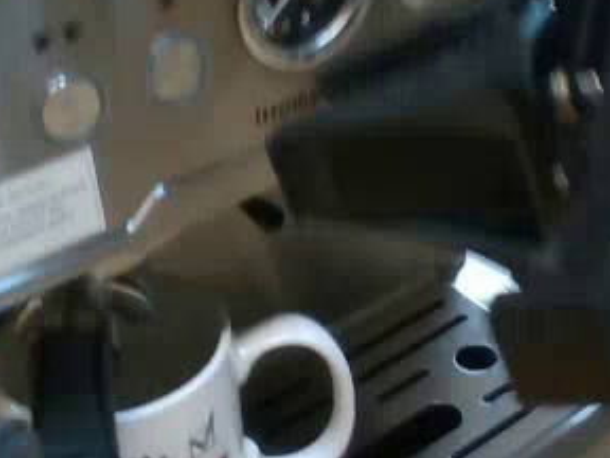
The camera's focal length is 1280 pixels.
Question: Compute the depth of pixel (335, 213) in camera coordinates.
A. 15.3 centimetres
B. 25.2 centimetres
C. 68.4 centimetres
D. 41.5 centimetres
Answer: B

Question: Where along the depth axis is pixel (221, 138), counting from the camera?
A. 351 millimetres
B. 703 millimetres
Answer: A

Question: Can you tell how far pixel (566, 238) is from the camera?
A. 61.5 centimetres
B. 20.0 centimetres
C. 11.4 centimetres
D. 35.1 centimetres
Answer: B

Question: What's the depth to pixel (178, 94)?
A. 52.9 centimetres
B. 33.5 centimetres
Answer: B

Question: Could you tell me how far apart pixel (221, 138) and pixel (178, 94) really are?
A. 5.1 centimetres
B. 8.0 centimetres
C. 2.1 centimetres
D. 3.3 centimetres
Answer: C

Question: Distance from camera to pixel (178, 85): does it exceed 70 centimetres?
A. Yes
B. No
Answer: B

